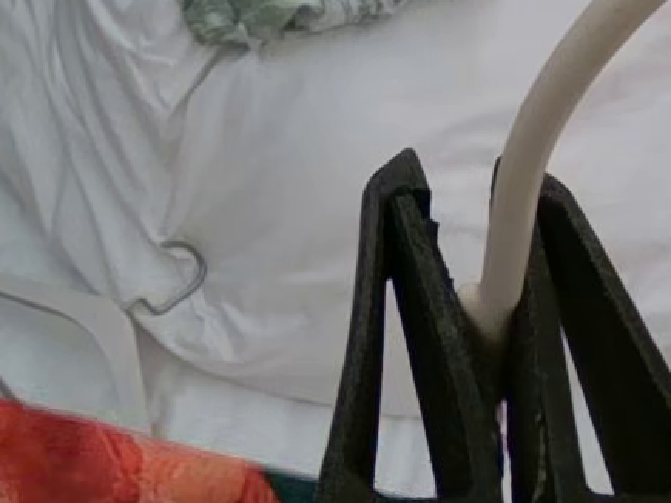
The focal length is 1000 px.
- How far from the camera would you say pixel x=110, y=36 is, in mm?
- That's 1002 mm.
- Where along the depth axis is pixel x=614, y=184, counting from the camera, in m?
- That's 1.008 m.
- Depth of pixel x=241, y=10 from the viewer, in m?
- The camera is 0.955 m from pixel x=241, y=10.
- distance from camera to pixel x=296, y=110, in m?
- About 0.964 m from the camera.
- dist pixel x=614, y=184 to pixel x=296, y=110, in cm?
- It comes to 33.4 cm.
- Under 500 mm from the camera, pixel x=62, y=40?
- no
